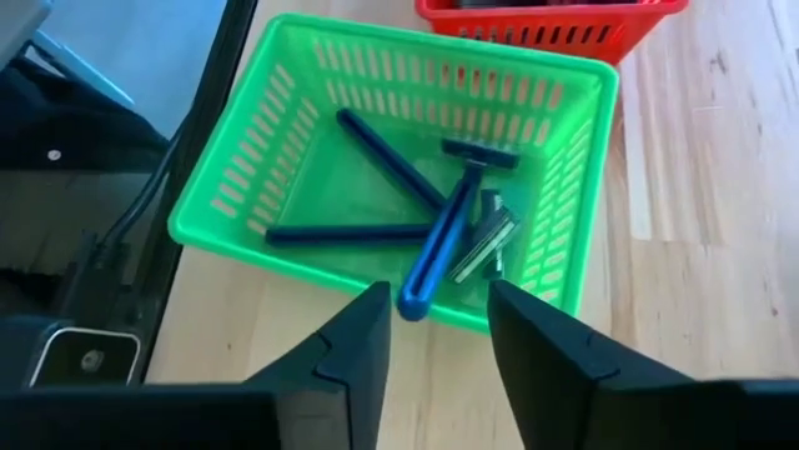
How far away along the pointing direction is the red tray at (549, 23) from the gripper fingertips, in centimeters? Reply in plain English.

Projected onto the approach axis, the distance from the fingertips to the red tray at (549, 23) comes to 9.5 cm.

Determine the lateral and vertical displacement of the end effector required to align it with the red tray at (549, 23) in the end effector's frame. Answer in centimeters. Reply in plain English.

Aligning the claw with the red tray at (549, 23) in the tool frame takes 5.0 cm to the right and 7.6 cm up.

